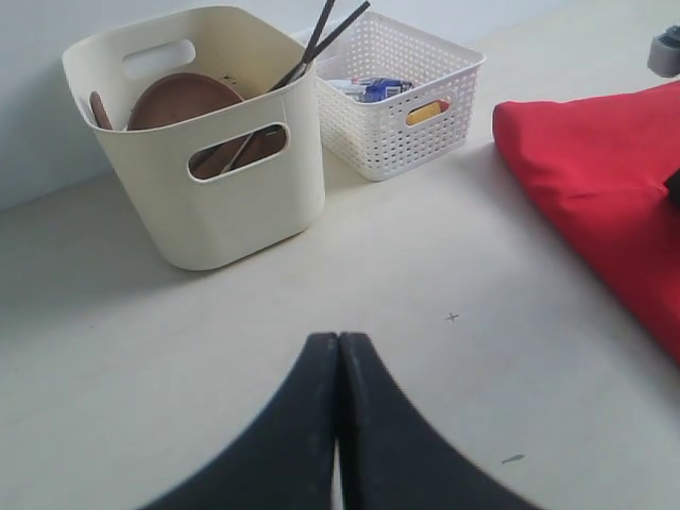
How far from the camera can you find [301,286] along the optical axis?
0.43 m

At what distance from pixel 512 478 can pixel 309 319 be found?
17.5 cm

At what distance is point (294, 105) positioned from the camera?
39.6cm

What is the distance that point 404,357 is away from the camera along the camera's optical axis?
0.37 metres

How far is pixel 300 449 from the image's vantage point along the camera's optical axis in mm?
71

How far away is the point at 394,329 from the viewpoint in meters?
0.39

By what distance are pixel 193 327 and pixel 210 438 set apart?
9.8 centimetres

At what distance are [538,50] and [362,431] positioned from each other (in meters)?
0.78

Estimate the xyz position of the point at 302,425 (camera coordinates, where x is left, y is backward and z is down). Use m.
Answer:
(0.005, -0.078, 0.029)

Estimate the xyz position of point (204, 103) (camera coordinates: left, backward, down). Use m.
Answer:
(0.110, -0.433, -0.106)

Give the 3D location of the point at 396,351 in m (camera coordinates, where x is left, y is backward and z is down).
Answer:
(-0.042, -0.372, 0.085)

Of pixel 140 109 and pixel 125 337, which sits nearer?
pixel 125 337

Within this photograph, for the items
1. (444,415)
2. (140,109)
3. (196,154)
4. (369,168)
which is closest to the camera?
(444,415)

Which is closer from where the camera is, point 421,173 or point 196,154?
point 196,154

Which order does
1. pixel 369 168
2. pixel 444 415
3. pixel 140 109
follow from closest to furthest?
pixel 444 415
pixel 140 109
pixel 369 168

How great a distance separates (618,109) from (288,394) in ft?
1.95

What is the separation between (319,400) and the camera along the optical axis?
86 mm

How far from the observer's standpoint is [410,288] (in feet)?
1.37

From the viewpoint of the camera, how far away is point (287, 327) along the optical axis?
15.69 inches

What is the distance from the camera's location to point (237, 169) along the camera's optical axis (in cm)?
39.9

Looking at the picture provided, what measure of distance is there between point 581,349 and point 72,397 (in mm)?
353

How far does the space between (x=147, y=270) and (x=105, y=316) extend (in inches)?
2.17

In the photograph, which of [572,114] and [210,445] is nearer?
[210,445]
